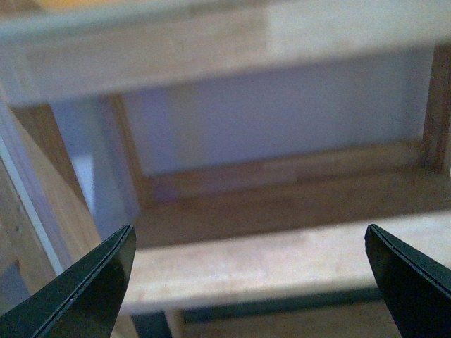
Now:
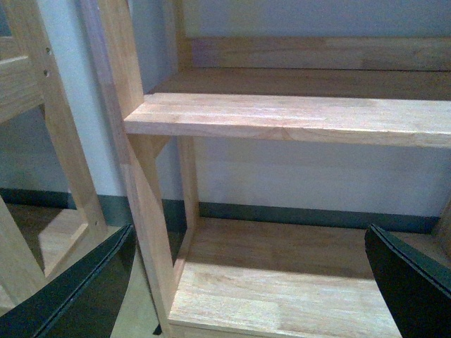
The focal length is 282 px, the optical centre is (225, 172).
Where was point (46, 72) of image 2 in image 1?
[18, 227]
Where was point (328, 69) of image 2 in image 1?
[269, 186]
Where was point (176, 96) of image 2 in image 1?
[139, 256]
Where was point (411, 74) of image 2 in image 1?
[337, 183]
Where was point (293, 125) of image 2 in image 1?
[237, 287]
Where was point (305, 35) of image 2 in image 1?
[245, 160]
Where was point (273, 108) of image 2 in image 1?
[221, 263]
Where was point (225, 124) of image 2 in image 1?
[181, 296]
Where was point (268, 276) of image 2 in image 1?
out of view
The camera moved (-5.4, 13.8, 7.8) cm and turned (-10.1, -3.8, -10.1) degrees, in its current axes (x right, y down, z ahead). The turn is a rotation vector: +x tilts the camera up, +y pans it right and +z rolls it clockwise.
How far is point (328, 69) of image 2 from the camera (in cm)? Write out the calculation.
In image 1: (269, 186)
Lens distortion: small
Without the rotation = (269, 186) rotated by (10.1, 3.8, 10.1) degrees = (290, 146)
Parallax in y = 146 - 69 = 77 px
Pixels from centre = 146 - 172 = -26 px
Depth = (focal length * move down - pixels from centre * move ahead) / parallax = (282 * 13.8 - (-26) * 7.8) / 77 = (3891.6 - (-202.8)) / 77 = 4094.4 / 77 = 53.2 cm
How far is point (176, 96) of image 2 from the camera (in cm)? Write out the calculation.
In image 1: (139, 256)
Lens distortion: small
Without the rotation = (139, 256) rotated by (10.1, 3.8, 10.1) degrees = (153, 189)
Parallax in y = 189 - 96 = 93 px
Pixels from centre = 189 - 172 = 17 px
Depth = (focal length * move down - pixels from centre * move ahead) / parallax = (282 * 13.8 - 17 * 7.8) / 93 = (3891.6 - 132.6) / 93 = 3759 / 93 = 40.4 cm
